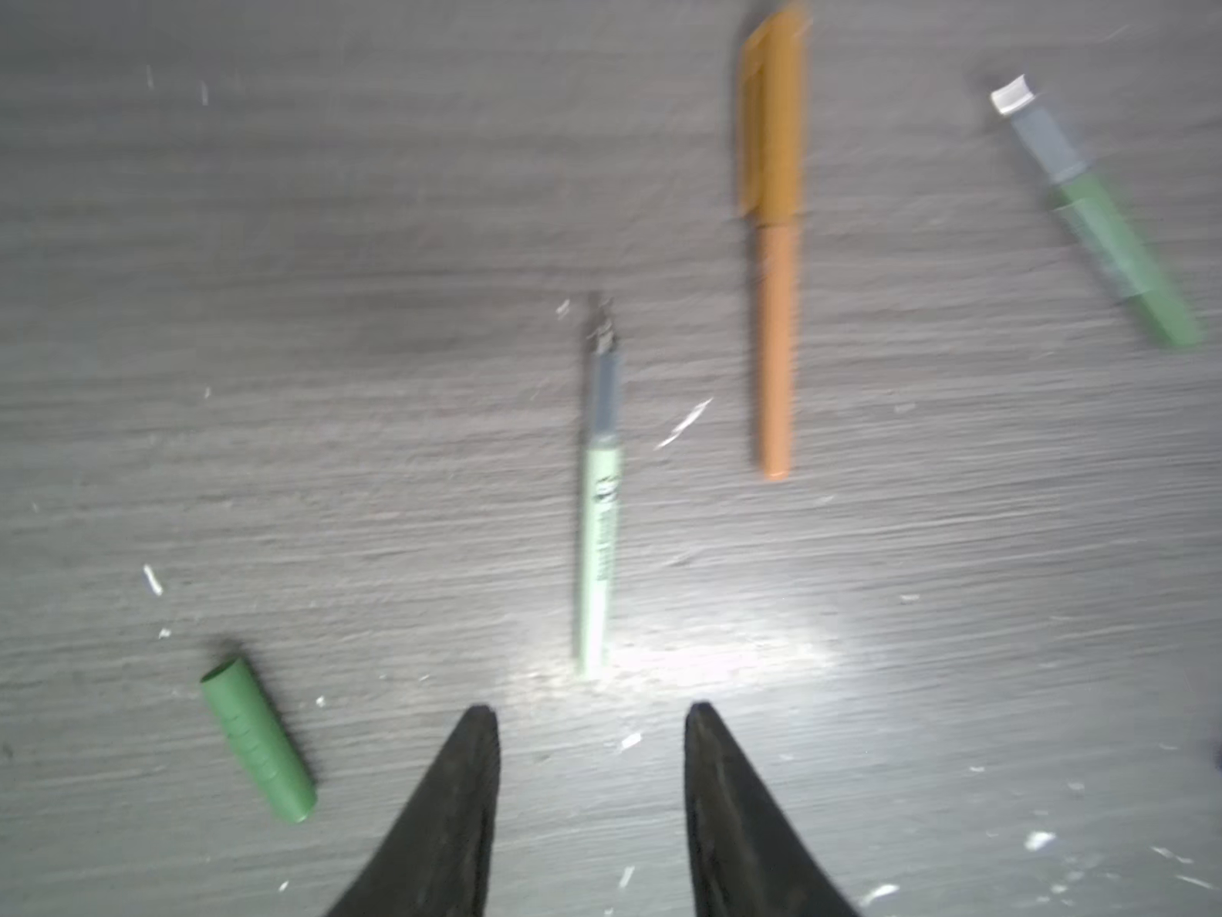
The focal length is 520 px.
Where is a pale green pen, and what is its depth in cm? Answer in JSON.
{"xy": [599, 514], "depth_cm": 17.7}
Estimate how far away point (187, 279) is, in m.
0.162
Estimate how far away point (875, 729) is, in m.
0.211
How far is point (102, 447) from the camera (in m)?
0.166
